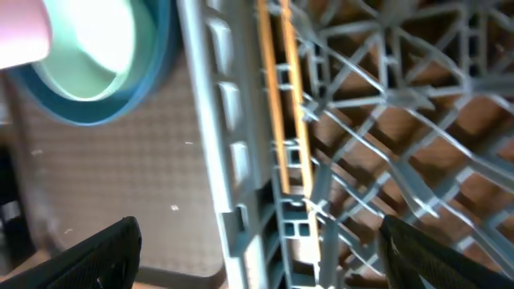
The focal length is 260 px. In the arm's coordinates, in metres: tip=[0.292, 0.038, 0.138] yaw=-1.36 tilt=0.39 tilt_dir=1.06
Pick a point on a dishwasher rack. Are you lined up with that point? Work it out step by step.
Dishwasher rack: pixel (205, 112)
Where the gripper would land: (301, 161)
Offset right in the image ≈ -0.044 m
Offset up in the image ≈ 0.042 m
Image right, in the arm's axes = (cos(yaw), sin(yaw)) = (cos(-1.36), sin(-1.36)) = (0.209, -0.978)
Image up, in the arm's axes = (-sin(yaw), cos(yaw)) = (0.978, 0.209)
Move = offset right × image right + offset up × image up = -0.044 × (0.209, -0.978) + 0.042 × (0.978, 0.209) = (0.032, 0.052) m
New position = tip + move = (0.292, 0.038) + (0.032, 0.052) = (0.324, 0.090) m
Distance to move = √(0.032² + 0.052²) = 0.061 m
Lined up (within 0.02 m)? 0.061 ≥ 0.02, so no
